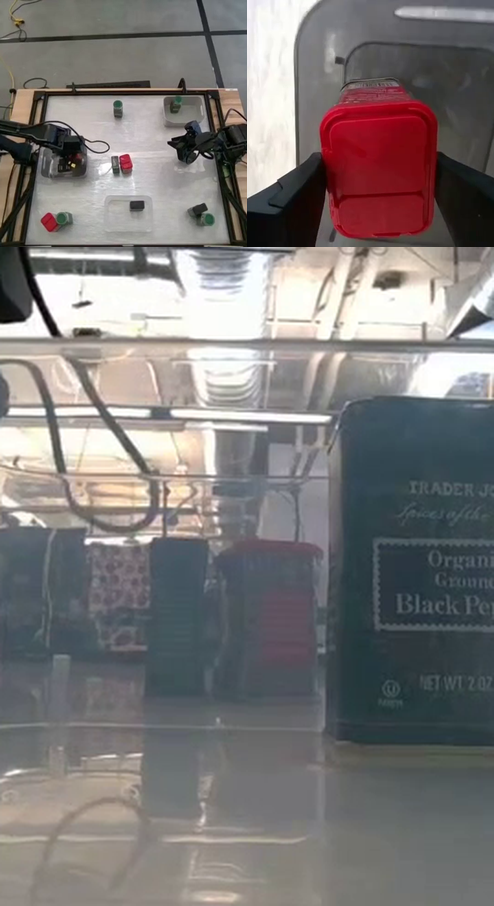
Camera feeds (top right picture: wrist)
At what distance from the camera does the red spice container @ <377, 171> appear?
9.4 centimetres
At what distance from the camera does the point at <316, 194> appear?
8.3 centimetres
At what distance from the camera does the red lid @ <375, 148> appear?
9.1 centimetres
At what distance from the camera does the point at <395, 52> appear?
16.5 centimetres
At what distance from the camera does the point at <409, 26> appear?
16.0 centimetres
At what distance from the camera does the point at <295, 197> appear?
6.4 centimetres
